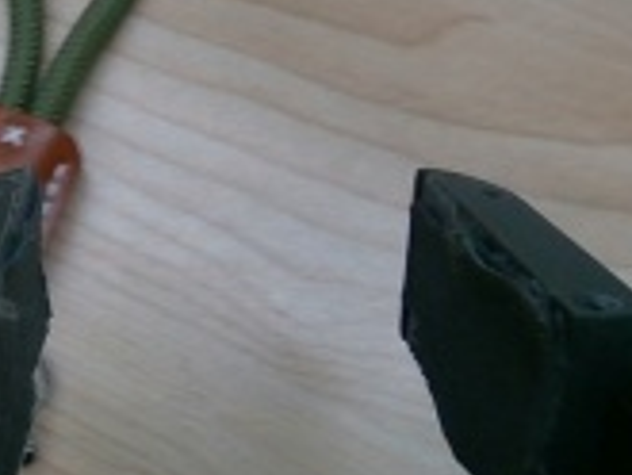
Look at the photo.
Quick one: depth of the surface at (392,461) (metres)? Looks like 0.149m.
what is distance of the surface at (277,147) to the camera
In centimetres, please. The camera is 16.2cm from the surface at (277,147).
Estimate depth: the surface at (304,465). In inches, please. Looks like 5.8in.
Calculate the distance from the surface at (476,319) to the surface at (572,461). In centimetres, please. It's about 1.6cm.
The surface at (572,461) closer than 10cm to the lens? Yes.
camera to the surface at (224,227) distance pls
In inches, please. Approximately 6.1in.
